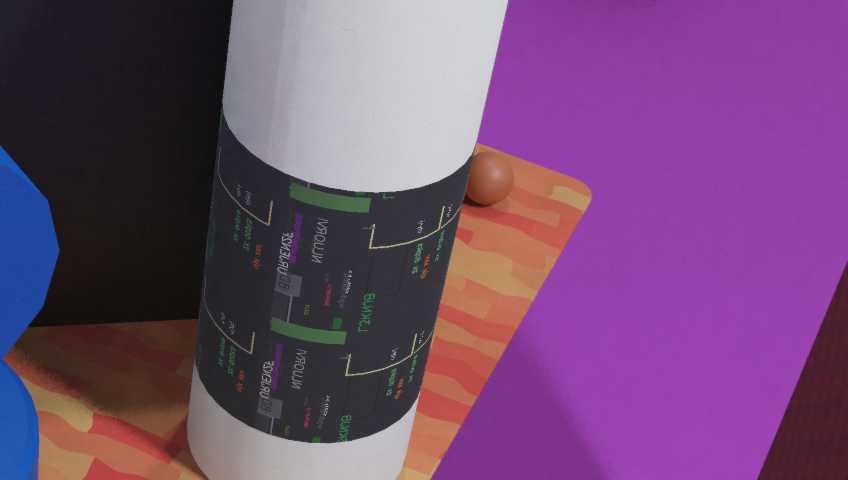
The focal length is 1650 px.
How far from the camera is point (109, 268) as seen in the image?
675 millimetres

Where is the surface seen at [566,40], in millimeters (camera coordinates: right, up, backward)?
(214, 299, -2478)

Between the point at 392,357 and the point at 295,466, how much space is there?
0.194ft

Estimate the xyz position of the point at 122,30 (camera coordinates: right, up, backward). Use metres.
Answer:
(-0.111, 0.077, -0.606)

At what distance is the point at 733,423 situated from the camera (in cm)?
186.2

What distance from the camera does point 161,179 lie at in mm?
654

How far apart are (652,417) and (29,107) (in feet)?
4.33

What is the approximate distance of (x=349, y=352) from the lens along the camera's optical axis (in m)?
0.58

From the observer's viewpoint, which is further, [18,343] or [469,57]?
[18,343]

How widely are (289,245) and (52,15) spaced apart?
5.10 inches

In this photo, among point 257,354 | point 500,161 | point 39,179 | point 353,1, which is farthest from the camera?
point 500,161

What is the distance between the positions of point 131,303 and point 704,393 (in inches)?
50.88

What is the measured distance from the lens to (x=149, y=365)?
678 millimetres

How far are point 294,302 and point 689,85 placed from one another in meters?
1.94

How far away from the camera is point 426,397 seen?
69.0 centimetres

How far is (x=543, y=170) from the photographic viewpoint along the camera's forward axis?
83.7cm

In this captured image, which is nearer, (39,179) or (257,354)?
(257,354)

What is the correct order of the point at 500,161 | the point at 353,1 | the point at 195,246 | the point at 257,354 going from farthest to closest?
the point at 500,161 → the point at 195,246 → the point at 257,354 → the point at 353,1

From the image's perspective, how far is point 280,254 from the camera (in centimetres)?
55.3

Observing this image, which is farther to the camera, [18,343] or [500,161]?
[500,161]

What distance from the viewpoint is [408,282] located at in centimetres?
56.8

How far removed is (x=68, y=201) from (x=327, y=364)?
0.458 feet

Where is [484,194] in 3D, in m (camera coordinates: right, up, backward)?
(0.029, 0.022, -0.791)
